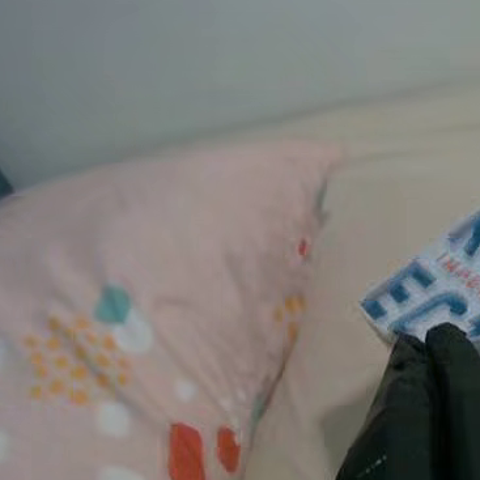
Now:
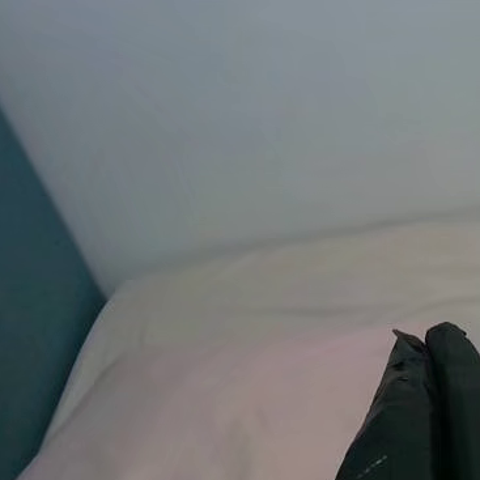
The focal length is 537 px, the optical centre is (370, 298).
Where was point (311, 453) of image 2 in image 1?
[175, 229]
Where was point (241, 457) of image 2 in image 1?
[92, 231]
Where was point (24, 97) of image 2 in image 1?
out of view
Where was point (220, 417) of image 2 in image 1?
[78, 207]
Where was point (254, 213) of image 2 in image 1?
[172, 101]
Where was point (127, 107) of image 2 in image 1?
out of view
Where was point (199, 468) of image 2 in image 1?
[44, 243]
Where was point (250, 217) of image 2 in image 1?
[169, 105]
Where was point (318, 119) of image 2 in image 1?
out of view
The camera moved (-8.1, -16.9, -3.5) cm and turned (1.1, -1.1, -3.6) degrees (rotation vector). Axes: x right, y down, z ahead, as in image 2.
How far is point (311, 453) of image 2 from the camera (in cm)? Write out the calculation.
Match in image 1: (175, 229)
Lens distortion: small
Corrected for the turn = (175, 229) rotated by (-1.1, 1.1, 3.6) degrees = (191, 228)
Disparity in y = 228 − 453 = -225 px
Pixels from centre = 228 − 298 = -70 px
Depth = (focal length × move down − pixels from centre × move ahead) ÷ disparity = (537 × (-16.9) − (-70) × (-3.5)) ÷ (-225) = (-9075.3 − 245) ÷ (-225) = -9320.3 ÷ (-225) = 41.4 cm
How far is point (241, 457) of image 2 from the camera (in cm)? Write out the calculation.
Match in image 1: (92, 231)
Lens distortion: small
Corrected for the turn = (92, 231) rotated by (-1.1, 1.1, 3.6) degrees = (110, 225)
Disparity in y = 225 − 457 = -232 px
Pixels from centre = 225 − 298 = -73 px
Depth = (focal length × move down − pixels from centre × move ahead) ÷ disparity = (537 × (-16.9) − (-73) × (-3.5)) ÷ (-232) = (-9075.3 − 255.5) ÷ (-232) = -9330.8 ÷ (-232) = 40.2 cm
